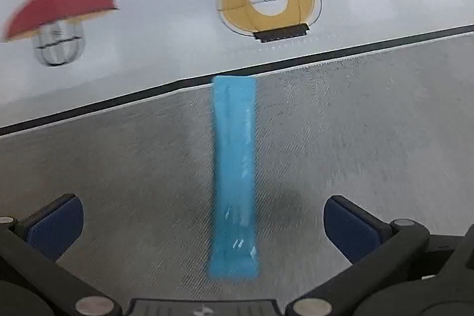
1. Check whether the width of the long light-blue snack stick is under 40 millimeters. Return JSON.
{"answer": true}
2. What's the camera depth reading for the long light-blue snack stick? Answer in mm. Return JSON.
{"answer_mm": 186}
